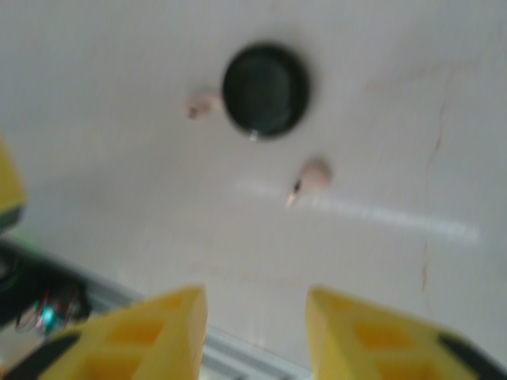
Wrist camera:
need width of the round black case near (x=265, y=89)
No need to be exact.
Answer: Approximately 47 mm.
